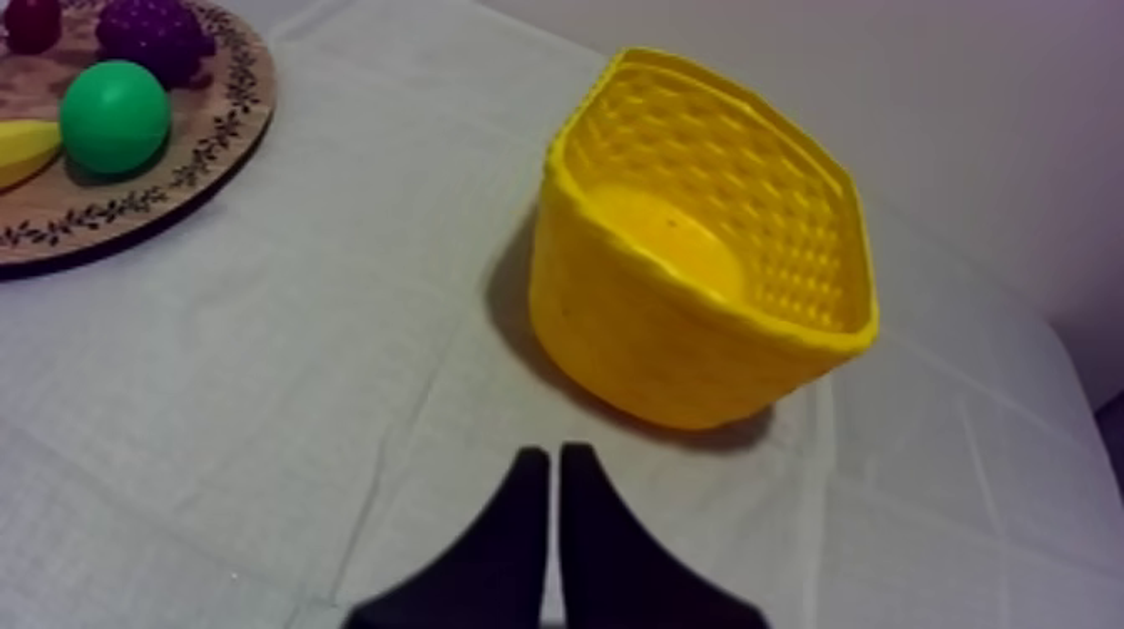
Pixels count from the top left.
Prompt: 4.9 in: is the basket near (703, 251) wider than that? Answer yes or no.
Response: yes

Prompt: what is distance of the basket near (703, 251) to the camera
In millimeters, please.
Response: 436 mm

